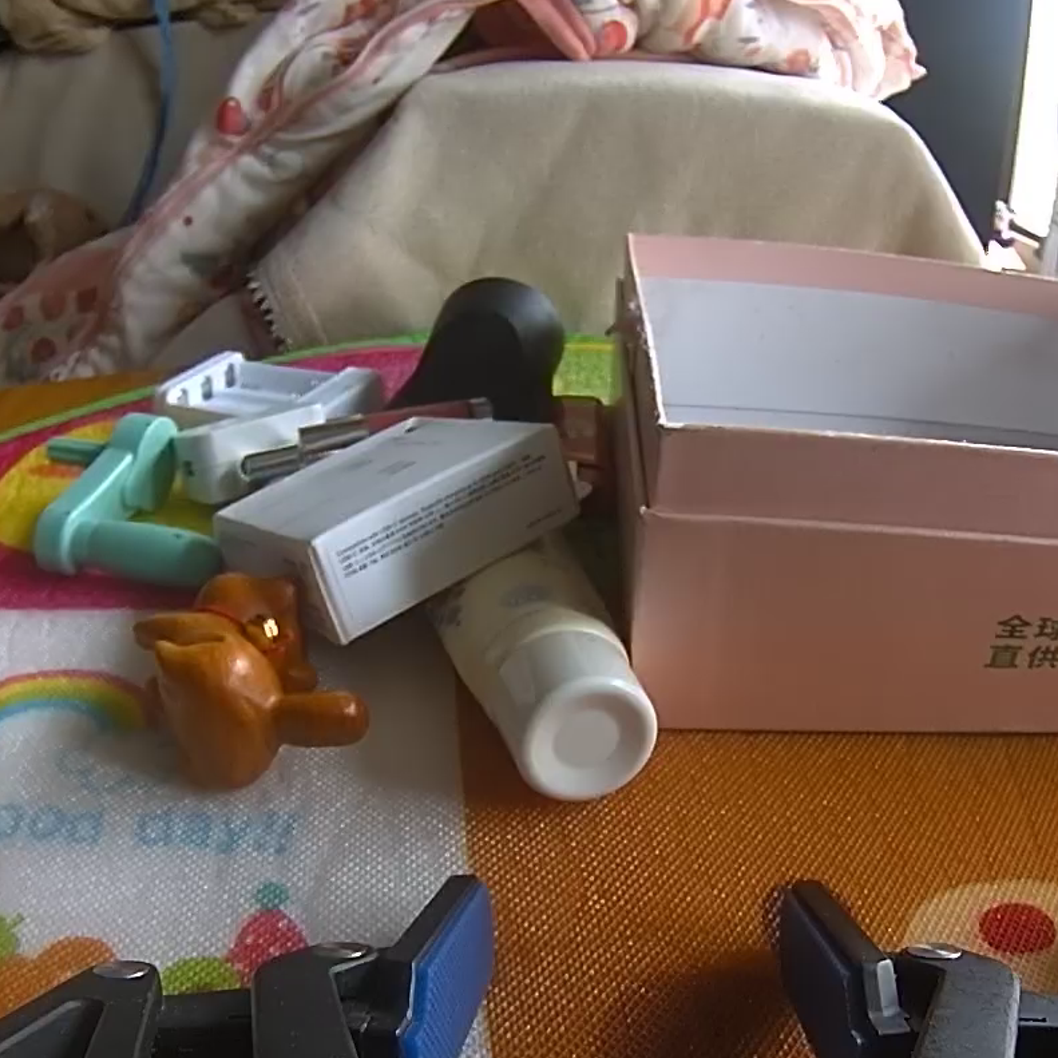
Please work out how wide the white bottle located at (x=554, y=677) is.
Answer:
About 2.9 centimeters across.
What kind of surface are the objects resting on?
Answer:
A colourful patterned mat
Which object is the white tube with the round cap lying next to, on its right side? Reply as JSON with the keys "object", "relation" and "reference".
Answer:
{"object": "white tube with round cap", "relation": "next to", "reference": "pink box"}
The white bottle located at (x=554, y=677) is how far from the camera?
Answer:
18.1 centimeters or so.
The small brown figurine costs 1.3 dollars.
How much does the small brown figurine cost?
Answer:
1.3 dollars
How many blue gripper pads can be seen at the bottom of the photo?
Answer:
There are two blue gripper pads.
